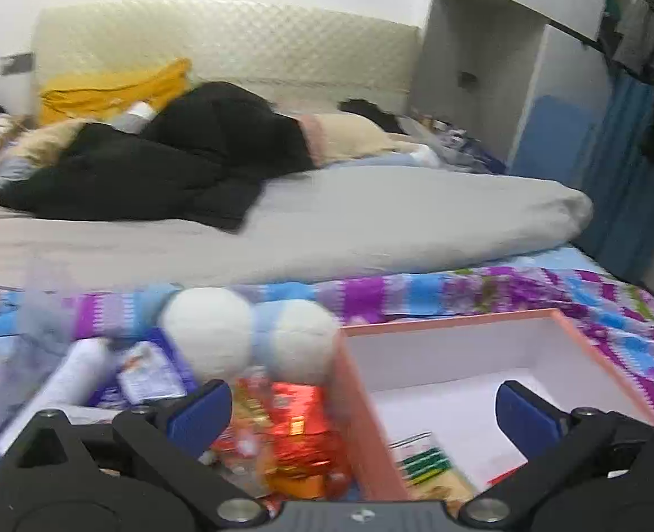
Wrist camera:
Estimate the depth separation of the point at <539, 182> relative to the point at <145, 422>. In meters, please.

1.066

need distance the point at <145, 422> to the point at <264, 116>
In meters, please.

0.913

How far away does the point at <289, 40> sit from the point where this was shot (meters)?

1.721

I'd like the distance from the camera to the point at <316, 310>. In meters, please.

0.508

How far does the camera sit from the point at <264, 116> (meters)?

0.915

